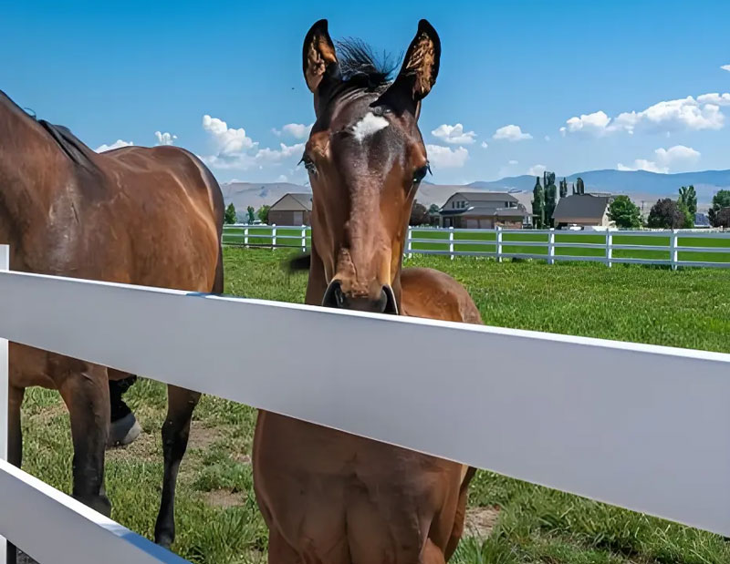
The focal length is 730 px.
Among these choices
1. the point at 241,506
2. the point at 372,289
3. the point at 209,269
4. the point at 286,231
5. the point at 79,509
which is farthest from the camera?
the point at 286,231

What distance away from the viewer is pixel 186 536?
340cm

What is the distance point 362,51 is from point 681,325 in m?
6.66

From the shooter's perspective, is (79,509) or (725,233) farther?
(725,233)

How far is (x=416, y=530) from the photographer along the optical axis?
1.96 meters

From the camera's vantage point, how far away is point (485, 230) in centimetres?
2208

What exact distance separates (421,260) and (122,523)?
16.2 metres

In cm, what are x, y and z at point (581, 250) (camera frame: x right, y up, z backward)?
(963, 142, -3250)

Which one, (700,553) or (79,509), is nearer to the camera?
(79,509)

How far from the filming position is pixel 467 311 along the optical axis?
310 cm

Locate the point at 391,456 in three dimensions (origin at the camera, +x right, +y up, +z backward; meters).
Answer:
(0.07, -0.46, -1.94)

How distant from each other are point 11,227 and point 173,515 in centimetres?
161

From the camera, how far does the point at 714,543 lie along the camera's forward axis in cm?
301

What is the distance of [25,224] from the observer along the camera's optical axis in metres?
3.19

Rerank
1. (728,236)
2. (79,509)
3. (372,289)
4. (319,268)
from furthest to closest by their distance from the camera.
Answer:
(728,236) > (319,268) > (372,289) > (79,509)

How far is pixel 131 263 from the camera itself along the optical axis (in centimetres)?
371

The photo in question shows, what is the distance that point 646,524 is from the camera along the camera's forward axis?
3.18 m

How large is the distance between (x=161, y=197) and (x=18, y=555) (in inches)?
81.3

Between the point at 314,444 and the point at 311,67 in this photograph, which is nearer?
the point at 314,444

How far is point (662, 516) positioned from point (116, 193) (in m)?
3.47

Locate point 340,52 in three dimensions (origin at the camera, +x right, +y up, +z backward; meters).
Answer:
(-0.08, 0.77, -2.45)

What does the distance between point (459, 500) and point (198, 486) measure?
6.47ft

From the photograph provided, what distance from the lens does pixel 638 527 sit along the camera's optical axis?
3.16 m
